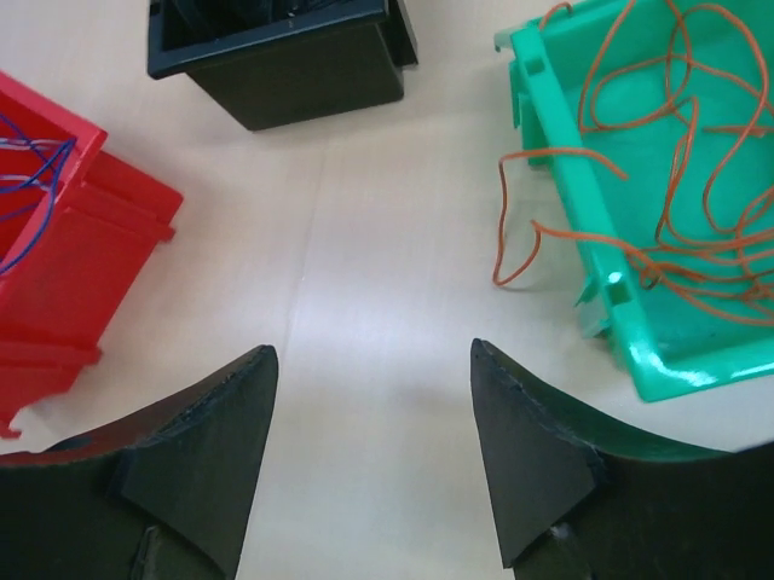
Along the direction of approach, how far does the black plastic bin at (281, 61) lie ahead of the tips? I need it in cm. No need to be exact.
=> That'd be 15 centimeters.
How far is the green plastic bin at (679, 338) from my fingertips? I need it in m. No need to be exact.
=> Looks like 0.15 meters.
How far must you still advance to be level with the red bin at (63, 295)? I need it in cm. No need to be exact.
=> About 9 centimeters along the axis.
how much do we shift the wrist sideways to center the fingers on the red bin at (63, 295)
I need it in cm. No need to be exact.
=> It's 17 centimeters to the left.
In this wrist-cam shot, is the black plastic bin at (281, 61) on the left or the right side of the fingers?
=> The answer is left.
